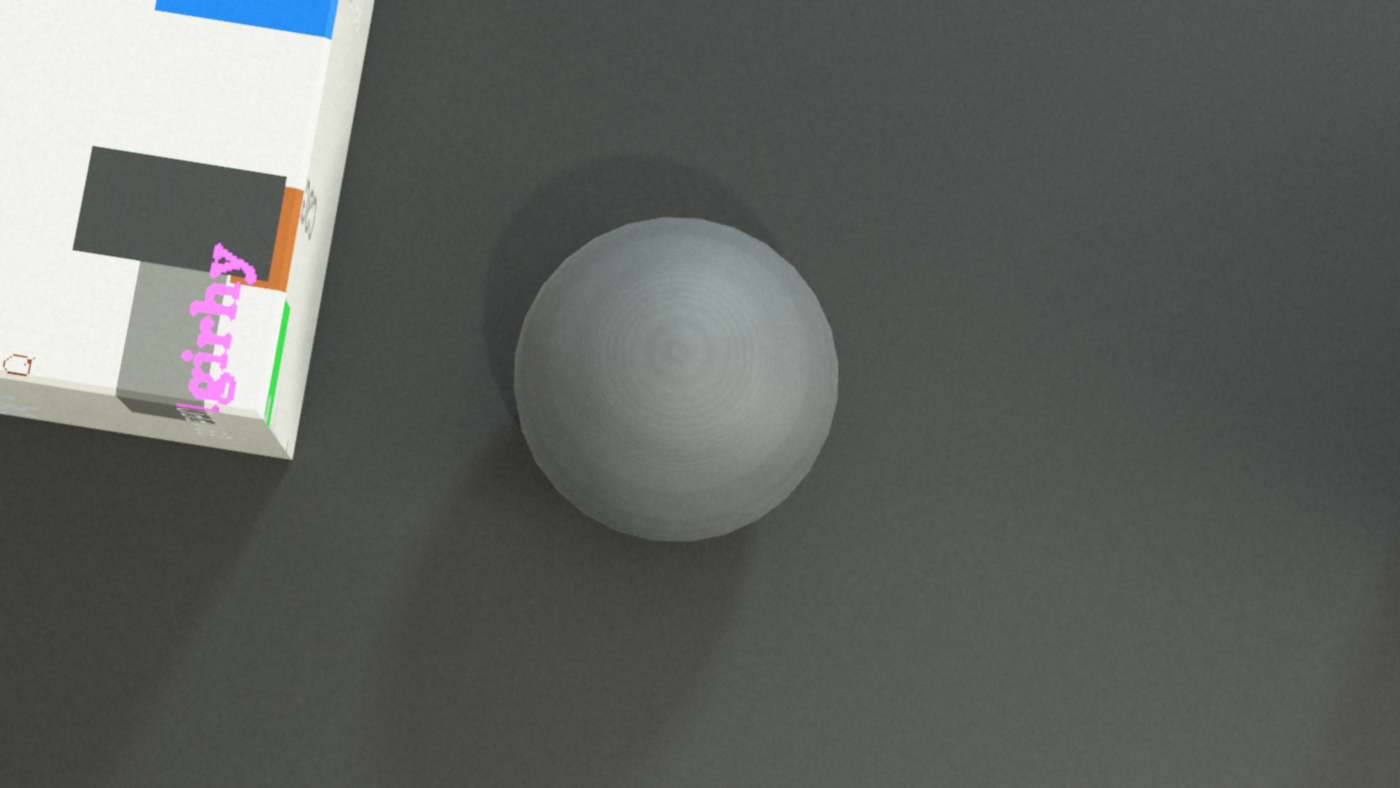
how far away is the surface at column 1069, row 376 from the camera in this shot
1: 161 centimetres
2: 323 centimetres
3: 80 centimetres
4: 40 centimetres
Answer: 4
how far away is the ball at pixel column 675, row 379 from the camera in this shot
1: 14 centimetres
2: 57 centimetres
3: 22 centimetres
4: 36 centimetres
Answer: 4
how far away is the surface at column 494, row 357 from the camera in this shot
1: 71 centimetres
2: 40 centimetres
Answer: 2
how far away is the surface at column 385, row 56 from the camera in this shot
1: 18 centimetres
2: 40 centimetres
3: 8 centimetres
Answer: 2
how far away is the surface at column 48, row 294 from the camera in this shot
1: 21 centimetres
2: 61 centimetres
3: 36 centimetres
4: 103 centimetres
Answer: 3
